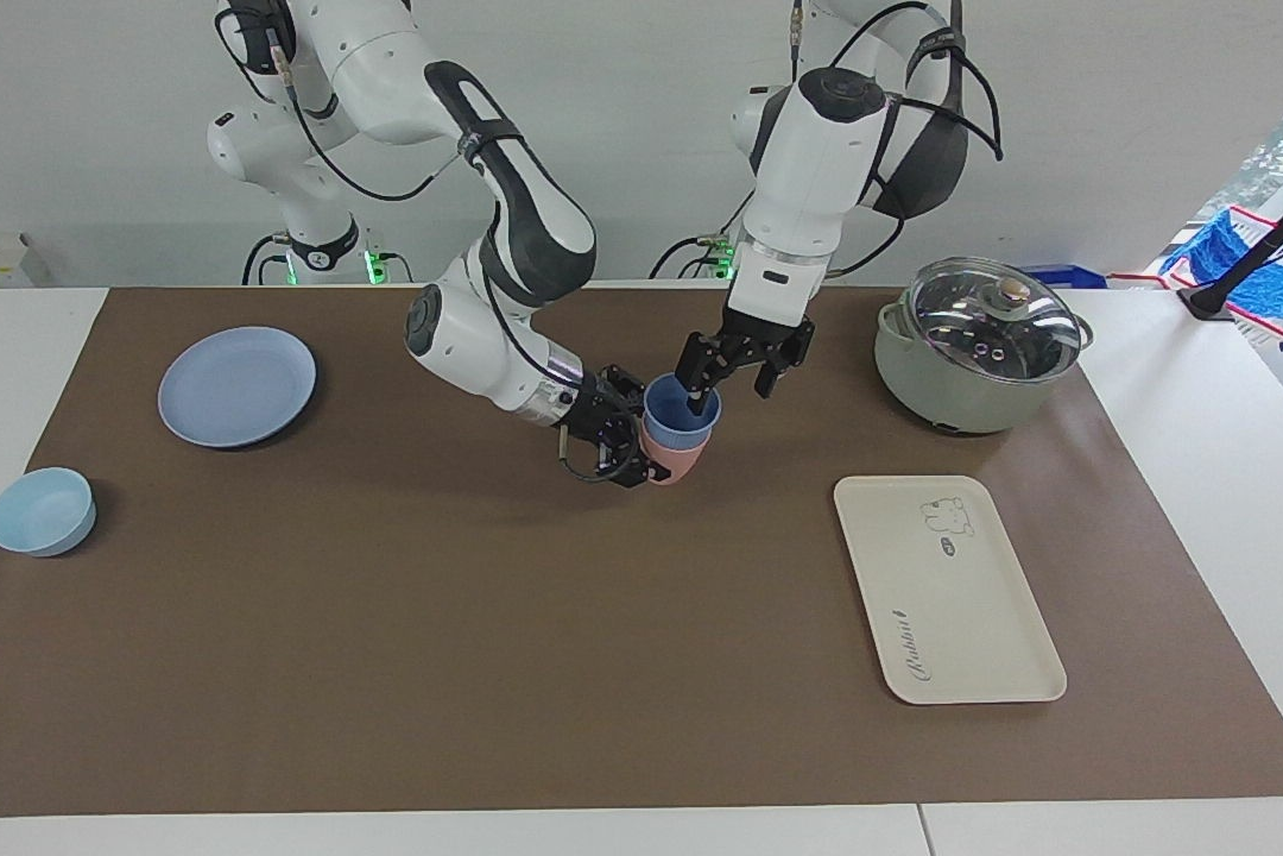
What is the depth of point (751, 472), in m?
1.038
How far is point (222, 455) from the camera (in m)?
1.036
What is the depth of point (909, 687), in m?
0.855
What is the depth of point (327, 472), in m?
1.023
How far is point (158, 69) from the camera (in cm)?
154.6
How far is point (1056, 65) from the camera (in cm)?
162.2
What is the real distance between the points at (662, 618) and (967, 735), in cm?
36.3
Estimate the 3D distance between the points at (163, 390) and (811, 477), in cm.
94.6
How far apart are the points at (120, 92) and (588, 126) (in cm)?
102.3
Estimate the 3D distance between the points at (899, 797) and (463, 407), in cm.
73.8
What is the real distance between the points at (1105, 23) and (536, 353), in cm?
165.0
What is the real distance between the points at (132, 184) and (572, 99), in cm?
107.6
